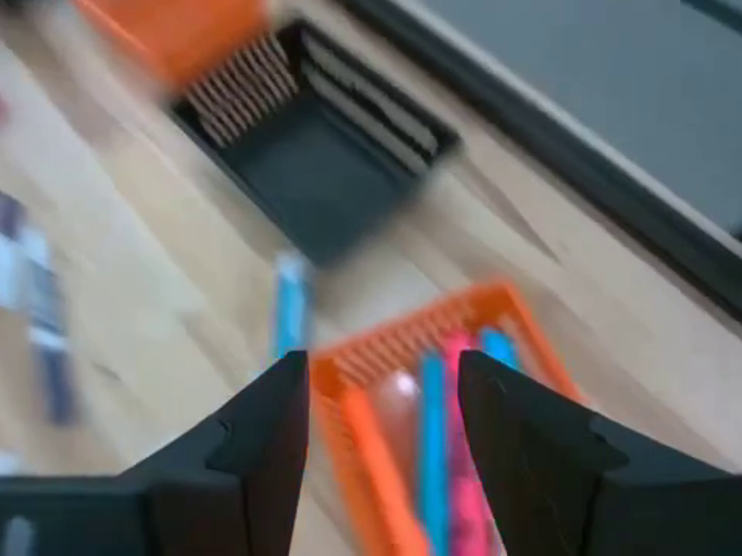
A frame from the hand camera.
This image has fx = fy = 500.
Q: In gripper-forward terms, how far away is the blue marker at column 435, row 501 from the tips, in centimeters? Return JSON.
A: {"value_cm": 9.2}
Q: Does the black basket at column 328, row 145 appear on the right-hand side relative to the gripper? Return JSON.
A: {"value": false}
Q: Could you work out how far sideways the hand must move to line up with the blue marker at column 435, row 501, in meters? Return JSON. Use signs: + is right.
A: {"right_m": 0.037}
